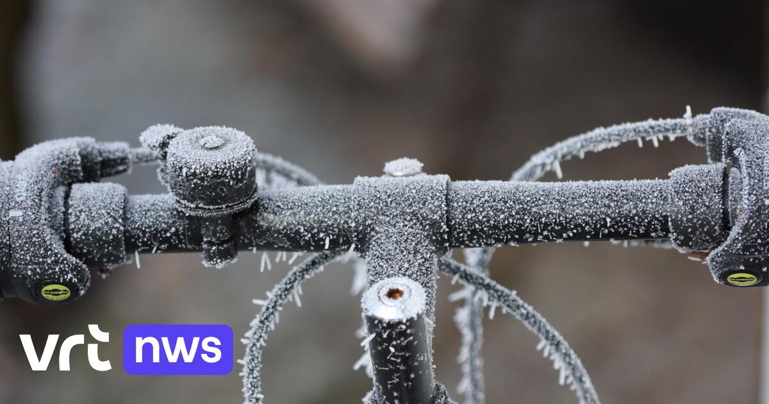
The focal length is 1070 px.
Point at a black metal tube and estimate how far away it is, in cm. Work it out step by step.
Location: (463, 215)
Edges: (124, 230), (666, 207)
Apparent size = √((666 − 124)² + (230 − 207)²) = 542 px
Physical size ≈ 22.5 cm
Depth = focal length × physical size / apparent size = 1070 × 22.5 / 542 = 44.4 cm
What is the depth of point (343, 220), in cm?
44.6
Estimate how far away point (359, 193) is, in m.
0.447
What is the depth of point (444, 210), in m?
0.439
